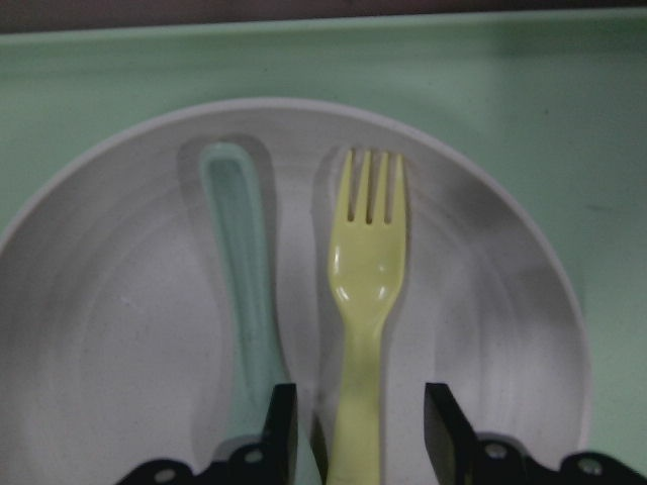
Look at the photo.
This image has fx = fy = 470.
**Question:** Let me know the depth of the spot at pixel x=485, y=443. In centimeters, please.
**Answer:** approximately 11.5 cm

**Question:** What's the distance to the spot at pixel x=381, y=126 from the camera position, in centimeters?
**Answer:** approximately 13.6 cm

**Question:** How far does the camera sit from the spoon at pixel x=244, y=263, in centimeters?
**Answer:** approximately 15.9 cm

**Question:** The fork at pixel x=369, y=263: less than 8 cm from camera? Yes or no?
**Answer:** no

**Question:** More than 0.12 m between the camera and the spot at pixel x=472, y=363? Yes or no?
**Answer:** yes

